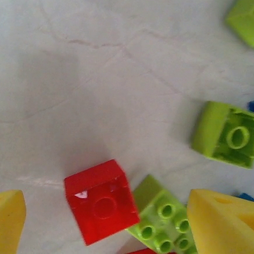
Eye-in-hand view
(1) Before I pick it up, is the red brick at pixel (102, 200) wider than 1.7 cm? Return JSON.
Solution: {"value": true}
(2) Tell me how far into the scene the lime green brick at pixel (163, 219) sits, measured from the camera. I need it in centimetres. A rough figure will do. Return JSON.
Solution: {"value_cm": 13}
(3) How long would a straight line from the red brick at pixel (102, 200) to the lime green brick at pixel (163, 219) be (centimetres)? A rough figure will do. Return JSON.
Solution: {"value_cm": 4}
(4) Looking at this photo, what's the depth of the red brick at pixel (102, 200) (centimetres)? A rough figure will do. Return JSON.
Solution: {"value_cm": 12}
